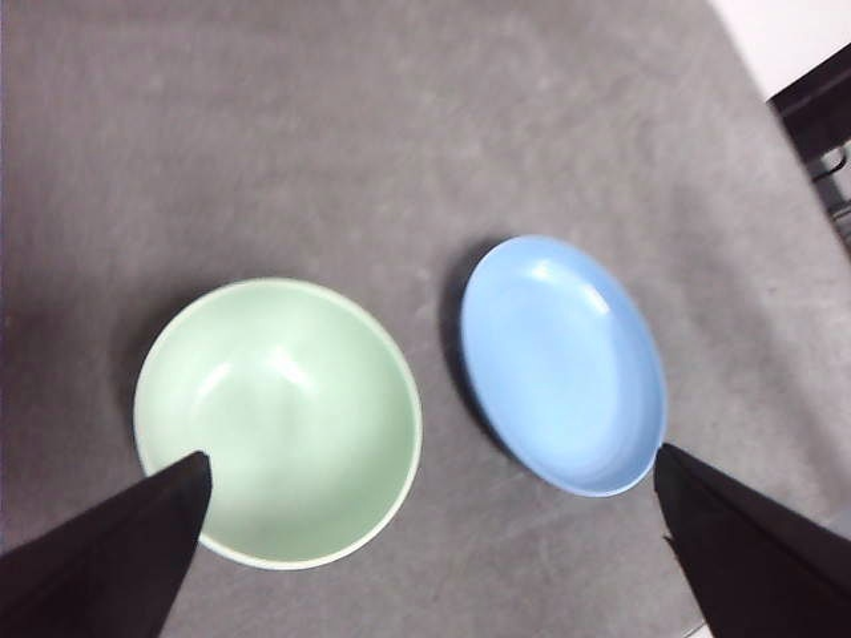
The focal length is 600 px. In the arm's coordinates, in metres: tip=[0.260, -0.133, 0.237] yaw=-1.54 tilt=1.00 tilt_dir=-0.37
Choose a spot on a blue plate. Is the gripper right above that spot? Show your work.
Blue plate: pixel (563, 362)
Spot straight below the gripper: (198, 585)
Offset right in the image ≈ 0.244 m
Offset up in the image ≈ 0.174 m
Image right, in the arm's axes = (cos(yaw), sin(yaw)) = (cos(-1.54), sin(-1.54)) = (0.031, -1.000)
Image up, in the arm's axes = (-sin(yaw), cos(yaw)) = (1.000, 0.031)
Move = offset right * image right + offset up * image up = 0.244 * (0.031, -1.000) + 0.174 * (1.000, 0.031) = (0.182, -0.239) m
New position = tip + move = (0.260, -0.133) + (0.182, -0.239) = (0.442, -0.372) m
Distance to move = sqrt(0.182^2 + (-0.239)^2) = 0.300 m
Lined up (within 0.02 m)? 0.300 >= 0.02, so no
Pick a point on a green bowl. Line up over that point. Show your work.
Green bowl: pixel (275, 378)
Spot straight below the gripper: (198, 585)
Offset right in the image ≈ 0.019 m
Offset up in the image ≈ 0.106 m
Image right, in the arm's axes = (cos(yaw), sin(yaw)) = (cos(-1.54), sin(-1.54)) = (0.031, -1.000)
Image up, in the arm's axes = (-sin(yaw), cos(yaw)) = (1.000, 0.031)
Move = offset right * image right + offset up * image up = 0.019 * (0.031, -1.000) + 0.106 * (1.000, 0.031) = (0.107, -0.016) m
New position = tip + move = (0.260, -0.133) + (0.107, -0.016) = (0.367, -0.149) m
Distance to move = sqrt(0.107^2 + (-0.016)^2) = 0.108 m
Already lined up (within 0.02 m)? 0.108 >= 0.02, so no
